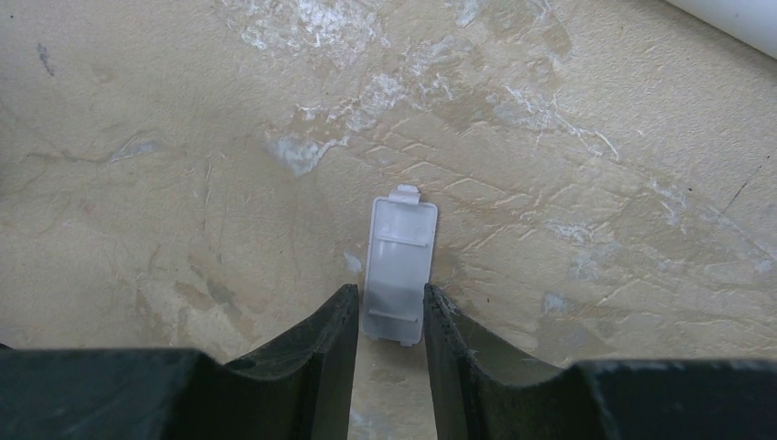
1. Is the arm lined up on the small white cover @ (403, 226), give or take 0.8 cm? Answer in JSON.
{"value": false}
